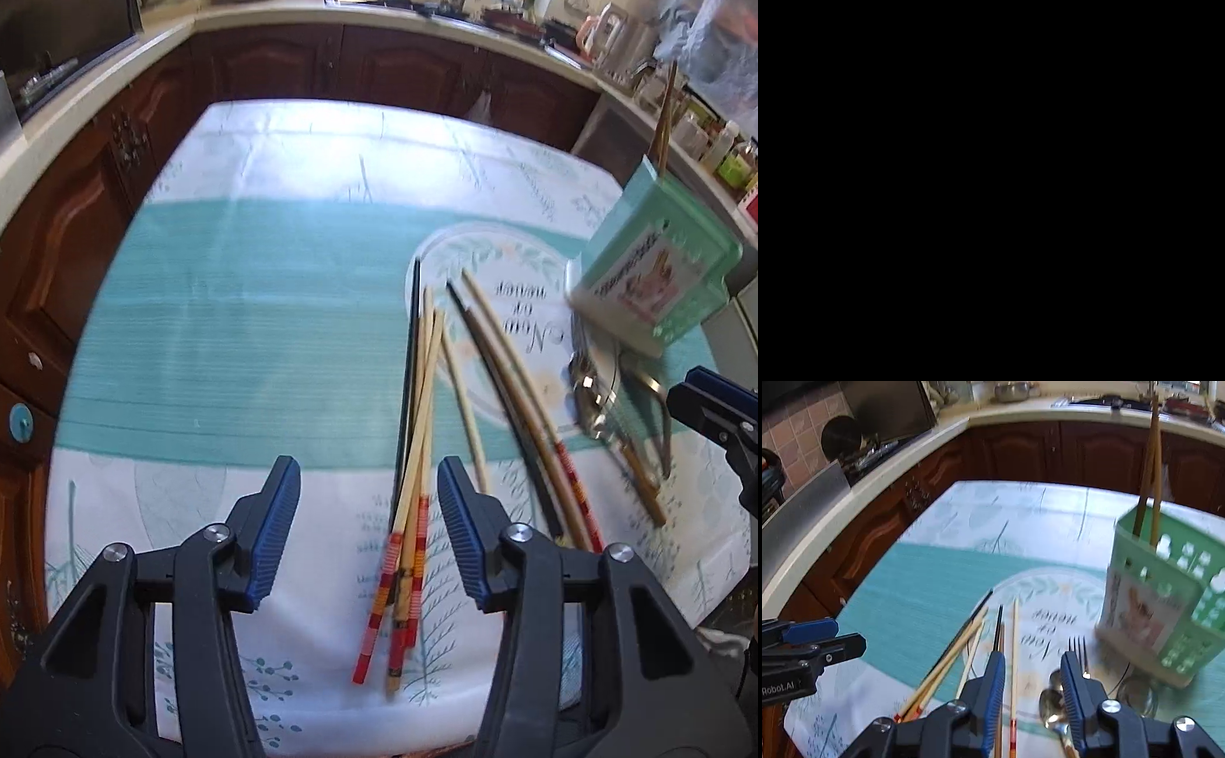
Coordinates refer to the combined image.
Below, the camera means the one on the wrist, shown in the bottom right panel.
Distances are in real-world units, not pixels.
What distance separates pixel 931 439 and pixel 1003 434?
0.989 ft

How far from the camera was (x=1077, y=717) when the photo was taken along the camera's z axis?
7.0 cm

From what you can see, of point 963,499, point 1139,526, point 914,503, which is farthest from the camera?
point 914,503

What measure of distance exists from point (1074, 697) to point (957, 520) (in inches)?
17.28

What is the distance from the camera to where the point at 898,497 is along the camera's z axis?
0.630m

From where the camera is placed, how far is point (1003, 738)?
199 millimetres

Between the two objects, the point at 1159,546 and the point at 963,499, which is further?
the point at 963,499

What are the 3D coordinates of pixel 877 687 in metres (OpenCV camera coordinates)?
(-0.150, 0.139, 0.263)

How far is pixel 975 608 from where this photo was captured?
0.319m

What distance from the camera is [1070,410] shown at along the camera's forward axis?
708mm

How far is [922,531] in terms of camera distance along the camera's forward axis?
1.578ft

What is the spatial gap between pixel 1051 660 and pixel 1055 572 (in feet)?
0.431

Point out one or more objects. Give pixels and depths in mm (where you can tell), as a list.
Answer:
- fork [1078,651]
- dark chopstick [997,639]: 278 mm

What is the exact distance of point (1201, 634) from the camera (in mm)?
133

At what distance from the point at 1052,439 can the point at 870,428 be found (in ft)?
2.606

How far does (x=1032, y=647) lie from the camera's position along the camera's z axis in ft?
0.866

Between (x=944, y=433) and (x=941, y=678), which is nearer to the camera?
(x=941, y=678)

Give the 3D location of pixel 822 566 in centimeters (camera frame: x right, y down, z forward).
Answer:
(-36.1, -1.6, 43.8)
